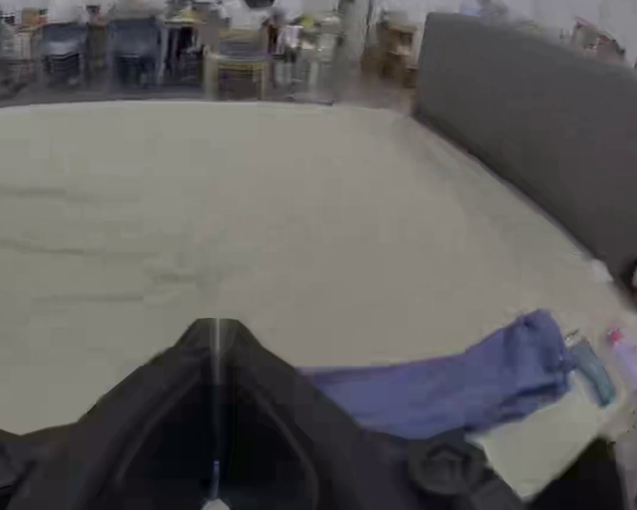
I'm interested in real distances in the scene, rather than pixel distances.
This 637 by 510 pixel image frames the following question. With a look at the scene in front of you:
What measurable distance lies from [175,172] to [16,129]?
0.695 metres

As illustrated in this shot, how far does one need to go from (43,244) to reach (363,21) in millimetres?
6977

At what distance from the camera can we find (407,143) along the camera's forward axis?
1.159 m

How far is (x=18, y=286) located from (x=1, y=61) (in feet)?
11.884

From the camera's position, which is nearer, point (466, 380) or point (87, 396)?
point (87, 396)

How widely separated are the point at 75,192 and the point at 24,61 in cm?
454.2

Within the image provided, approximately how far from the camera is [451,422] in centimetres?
38.9

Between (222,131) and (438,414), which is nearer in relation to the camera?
(438,414)

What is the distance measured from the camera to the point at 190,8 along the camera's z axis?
3.014 metres

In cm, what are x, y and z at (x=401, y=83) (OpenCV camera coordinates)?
(149.0, -265.4, 497.2)

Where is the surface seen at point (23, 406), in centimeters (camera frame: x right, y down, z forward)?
(-32.8, 21.4, 27.7)

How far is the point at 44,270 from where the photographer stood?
0.425 metres

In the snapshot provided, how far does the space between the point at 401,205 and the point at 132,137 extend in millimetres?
786

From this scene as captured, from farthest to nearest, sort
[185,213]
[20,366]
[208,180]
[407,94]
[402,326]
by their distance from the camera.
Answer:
[407,94] > [208,180] > [185,213] > [402,326] > [20,366]

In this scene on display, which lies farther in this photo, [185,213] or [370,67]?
[370,67]

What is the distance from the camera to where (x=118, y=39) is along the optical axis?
2.071m

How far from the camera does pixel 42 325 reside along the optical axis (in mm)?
361

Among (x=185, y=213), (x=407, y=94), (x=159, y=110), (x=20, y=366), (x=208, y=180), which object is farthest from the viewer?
(x=407, y=94)

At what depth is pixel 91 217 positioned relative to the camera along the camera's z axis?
1.795 feet

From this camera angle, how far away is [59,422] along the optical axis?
287mm

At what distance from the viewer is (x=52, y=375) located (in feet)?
1.055

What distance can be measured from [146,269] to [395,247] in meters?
0.469

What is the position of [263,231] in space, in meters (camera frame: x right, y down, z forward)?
(-0.104, -0.043, 0.636)
